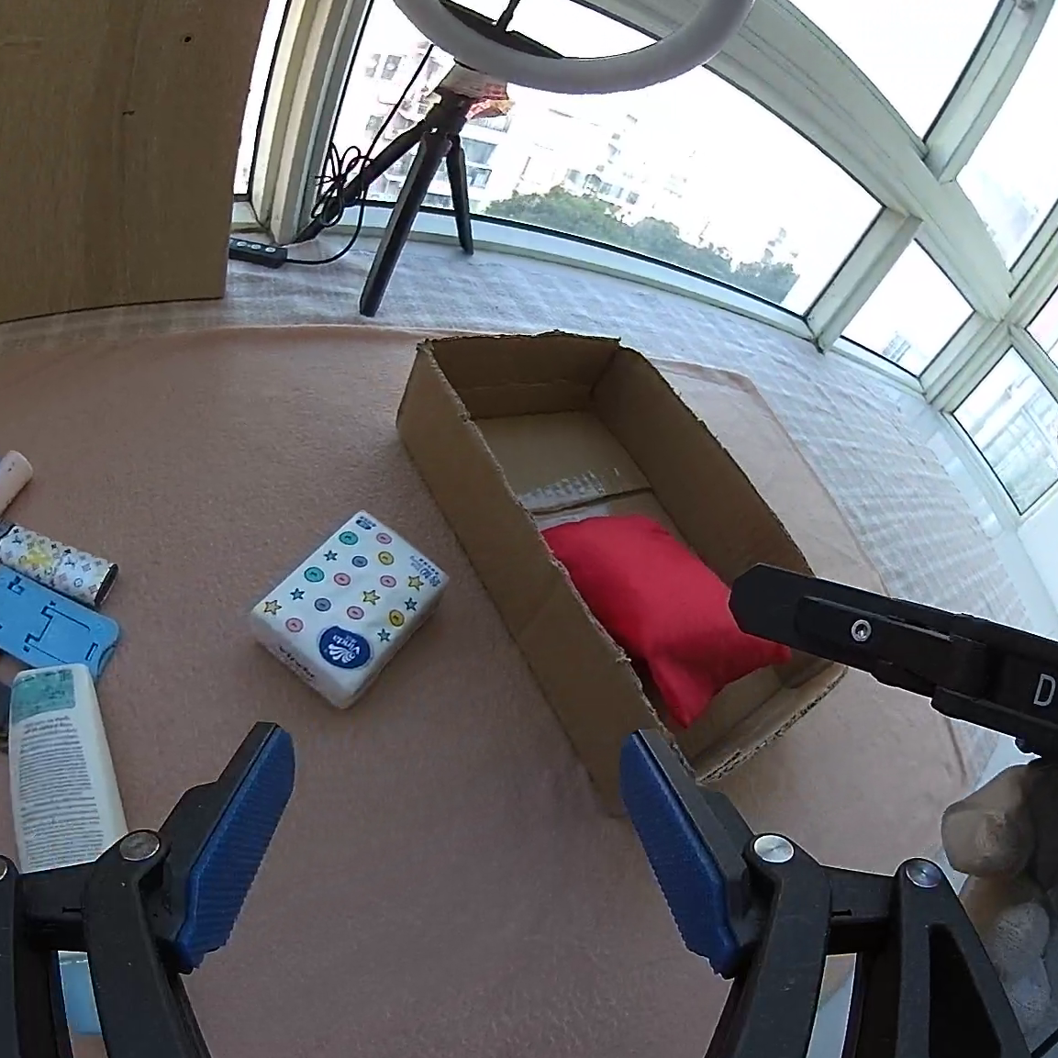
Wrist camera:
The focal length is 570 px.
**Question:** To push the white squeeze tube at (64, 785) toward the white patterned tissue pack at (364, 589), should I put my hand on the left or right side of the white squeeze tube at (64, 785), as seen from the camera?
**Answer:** Left.

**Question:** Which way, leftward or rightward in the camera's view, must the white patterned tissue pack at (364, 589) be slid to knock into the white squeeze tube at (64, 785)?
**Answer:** Leftward.

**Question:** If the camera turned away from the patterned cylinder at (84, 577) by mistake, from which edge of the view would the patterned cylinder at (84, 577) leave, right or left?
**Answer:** Left.

